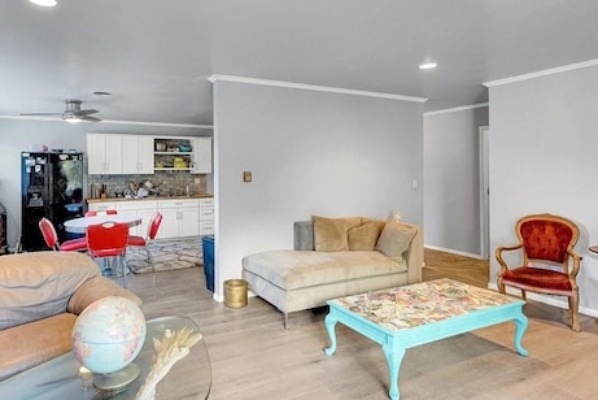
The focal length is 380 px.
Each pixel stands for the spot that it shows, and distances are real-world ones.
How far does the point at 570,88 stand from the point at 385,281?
2.63m

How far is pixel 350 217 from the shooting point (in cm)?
477

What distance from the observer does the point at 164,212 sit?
7.52m

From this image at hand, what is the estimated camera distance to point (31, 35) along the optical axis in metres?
2.66

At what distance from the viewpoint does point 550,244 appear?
4.03m

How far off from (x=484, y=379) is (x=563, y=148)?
2.62 m

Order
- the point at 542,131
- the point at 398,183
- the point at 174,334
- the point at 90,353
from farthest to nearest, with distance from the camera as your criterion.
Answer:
the point at 398,183
the point at 542,131
the point at 174,334
the point at 90,353

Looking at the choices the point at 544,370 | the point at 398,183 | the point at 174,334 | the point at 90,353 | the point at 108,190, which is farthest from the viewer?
the point at 108,190

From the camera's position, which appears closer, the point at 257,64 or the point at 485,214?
the point at 257,64

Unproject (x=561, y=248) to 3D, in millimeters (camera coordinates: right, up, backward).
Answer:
(2497, -457, -3976)

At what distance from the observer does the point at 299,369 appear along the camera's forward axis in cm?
281

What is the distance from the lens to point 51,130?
6660mm

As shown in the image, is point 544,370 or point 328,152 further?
point 328,152

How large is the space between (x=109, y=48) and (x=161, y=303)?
257 cm

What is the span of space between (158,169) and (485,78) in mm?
6025

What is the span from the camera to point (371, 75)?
13.8 feet

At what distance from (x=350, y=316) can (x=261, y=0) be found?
2191mm

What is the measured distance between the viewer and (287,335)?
3.38 m

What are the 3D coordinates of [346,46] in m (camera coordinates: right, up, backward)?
(0.39, 1.27, -3.17)

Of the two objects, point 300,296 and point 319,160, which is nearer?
point 300,296

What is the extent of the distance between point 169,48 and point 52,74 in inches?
66.0

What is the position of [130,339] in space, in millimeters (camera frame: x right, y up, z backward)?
(-745, -611, -1657)

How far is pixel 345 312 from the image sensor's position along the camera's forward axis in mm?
2870
